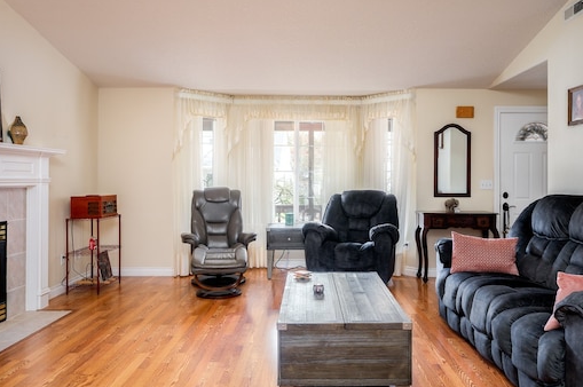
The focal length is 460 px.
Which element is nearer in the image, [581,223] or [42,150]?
[581,223]

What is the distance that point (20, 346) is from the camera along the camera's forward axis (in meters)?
3.30

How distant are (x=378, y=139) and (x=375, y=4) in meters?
2.29

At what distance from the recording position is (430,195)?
5.43 m

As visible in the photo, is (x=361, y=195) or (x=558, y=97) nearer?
(x=558, y=97)

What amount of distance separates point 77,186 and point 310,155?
280cm

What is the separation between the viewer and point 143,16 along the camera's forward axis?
3.95 metres

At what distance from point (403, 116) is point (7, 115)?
4096mm

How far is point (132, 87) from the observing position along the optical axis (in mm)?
5520

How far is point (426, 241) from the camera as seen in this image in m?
5.35

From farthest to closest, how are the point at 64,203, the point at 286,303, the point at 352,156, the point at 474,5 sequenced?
the point at 352,156, the point at 64,203, the point at 474,5, the point at 286,303

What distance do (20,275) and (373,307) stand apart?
3.19 meters

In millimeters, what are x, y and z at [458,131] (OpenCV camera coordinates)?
(2007, -749, 5381)

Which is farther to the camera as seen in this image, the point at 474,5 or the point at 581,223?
the point at 474,5

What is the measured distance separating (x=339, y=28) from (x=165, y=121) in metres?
2.51

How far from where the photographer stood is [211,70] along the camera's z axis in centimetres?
499

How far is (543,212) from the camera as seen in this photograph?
337cm

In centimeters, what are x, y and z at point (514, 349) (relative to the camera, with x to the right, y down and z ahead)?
(117, 82, 237)

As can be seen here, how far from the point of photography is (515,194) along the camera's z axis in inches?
210

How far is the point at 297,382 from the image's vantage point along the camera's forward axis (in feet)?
7.78

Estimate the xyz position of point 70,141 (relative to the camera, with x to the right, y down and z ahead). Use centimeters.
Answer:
(-233, -55, 489)

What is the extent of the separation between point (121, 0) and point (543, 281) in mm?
3855

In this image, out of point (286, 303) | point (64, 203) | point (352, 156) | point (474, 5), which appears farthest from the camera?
point (352, 156)
